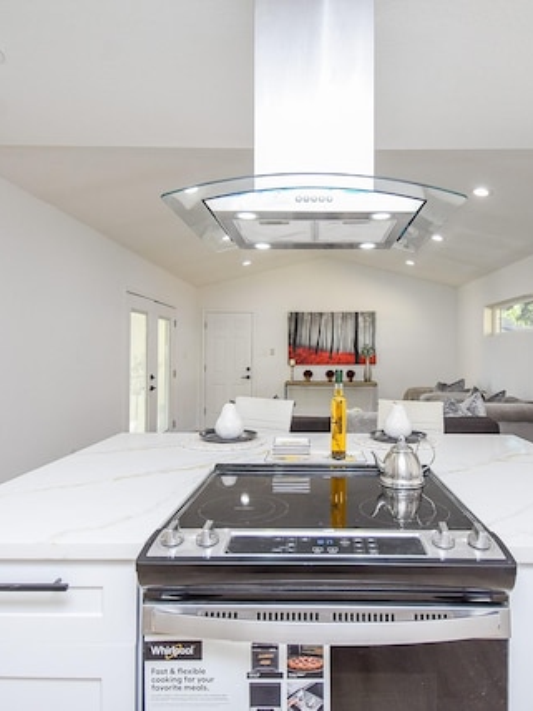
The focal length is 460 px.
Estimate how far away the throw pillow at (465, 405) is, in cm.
443.8
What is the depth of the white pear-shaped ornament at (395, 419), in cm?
192.0
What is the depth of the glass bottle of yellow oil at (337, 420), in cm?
168.8
